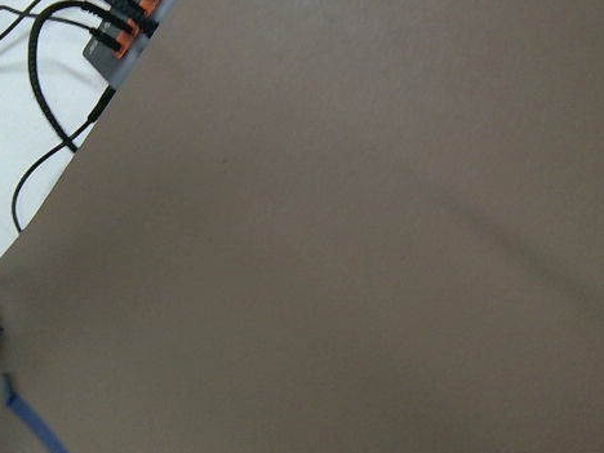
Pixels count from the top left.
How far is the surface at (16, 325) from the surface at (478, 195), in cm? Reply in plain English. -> I get 27 cm.
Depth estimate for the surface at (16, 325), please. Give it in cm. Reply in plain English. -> Somewhere near 34 cm.
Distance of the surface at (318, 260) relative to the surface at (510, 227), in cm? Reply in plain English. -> That's roughly 9 cm.
